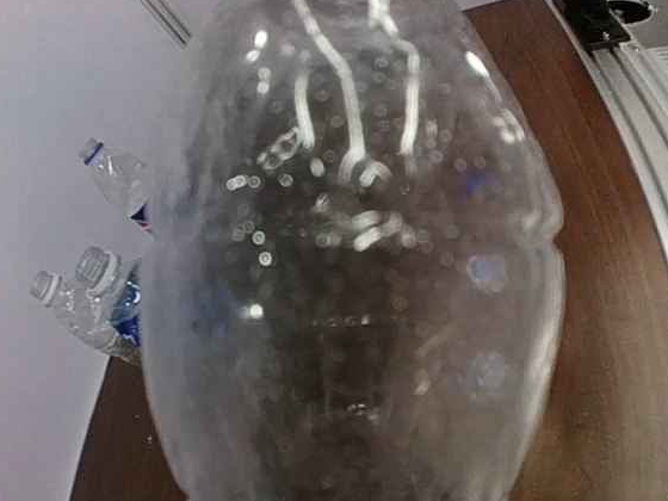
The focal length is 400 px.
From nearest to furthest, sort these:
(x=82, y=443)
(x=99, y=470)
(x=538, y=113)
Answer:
1. (x=538, y=113)
2. (x=99, y=470)
3. (x=82, y=443)

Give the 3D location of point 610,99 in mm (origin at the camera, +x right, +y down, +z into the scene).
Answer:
(298, -169, 346)

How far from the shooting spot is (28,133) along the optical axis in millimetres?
499

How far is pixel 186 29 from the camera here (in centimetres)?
80.1

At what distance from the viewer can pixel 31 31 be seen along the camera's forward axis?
0.50 m

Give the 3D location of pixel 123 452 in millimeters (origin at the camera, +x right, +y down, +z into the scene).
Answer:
(-270, 252, 417)

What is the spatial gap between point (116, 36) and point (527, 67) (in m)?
0.75

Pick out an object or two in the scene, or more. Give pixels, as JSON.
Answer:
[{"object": "bottle", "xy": [358, 273]}]

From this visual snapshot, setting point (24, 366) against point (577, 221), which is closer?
point (577, 221)

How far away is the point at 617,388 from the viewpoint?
212mm

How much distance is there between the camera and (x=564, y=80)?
1.305ft

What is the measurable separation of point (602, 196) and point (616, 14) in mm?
371

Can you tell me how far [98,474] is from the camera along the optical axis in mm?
418

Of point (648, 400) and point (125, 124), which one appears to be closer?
point (648, 400)

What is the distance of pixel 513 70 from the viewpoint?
1.483 ft

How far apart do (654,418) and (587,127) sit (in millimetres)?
289

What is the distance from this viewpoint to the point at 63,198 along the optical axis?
55.0 cm

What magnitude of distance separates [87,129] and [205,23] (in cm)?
39.0
